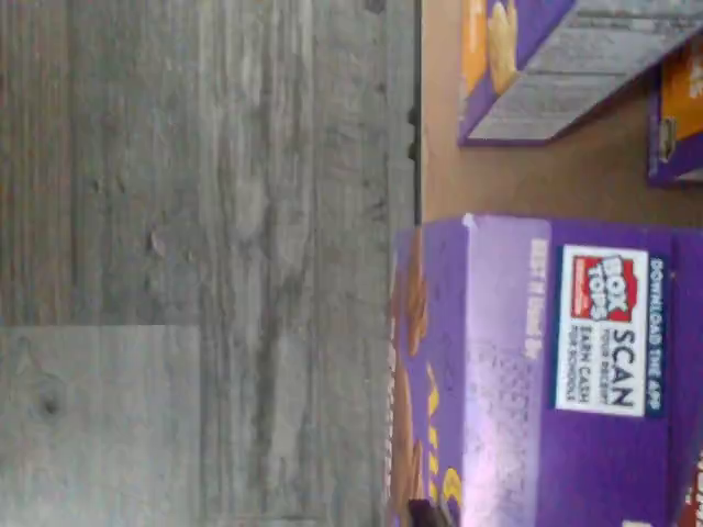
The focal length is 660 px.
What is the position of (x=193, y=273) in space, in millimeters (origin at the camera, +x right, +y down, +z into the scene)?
(-108, -1, 429)

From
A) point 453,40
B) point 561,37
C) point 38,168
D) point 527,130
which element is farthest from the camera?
point 38,168

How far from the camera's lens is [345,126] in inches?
16.99

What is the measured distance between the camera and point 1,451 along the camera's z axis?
0.425 m

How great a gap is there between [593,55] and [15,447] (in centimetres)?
40.5

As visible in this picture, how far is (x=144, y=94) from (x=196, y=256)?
0.109 meters

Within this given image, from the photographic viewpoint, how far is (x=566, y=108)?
11.04 inches

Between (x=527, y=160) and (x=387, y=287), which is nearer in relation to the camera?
(x=527, y=160)

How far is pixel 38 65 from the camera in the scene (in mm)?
427

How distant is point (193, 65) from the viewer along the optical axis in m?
0.429

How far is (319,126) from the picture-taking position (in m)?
0.431

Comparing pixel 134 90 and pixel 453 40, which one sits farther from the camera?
pixel 134 90

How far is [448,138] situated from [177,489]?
277 mm

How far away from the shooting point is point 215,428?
0.429 m

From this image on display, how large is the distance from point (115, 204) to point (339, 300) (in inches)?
6.16

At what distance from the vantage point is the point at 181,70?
42.9 centimetres

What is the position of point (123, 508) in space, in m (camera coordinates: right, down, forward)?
(-0.152, 0.149, 0.427)

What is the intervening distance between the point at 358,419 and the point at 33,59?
0.312 m

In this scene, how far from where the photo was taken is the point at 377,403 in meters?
0.432

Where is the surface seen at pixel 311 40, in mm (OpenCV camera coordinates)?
(-32, -153, 431)

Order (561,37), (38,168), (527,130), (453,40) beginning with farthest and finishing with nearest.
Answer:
(38,168), (453,40), (527,130), (561,37)

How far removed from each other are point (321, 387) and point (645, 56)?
284mm

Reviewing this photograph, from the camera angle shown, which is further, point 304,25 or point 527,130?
point 304,25
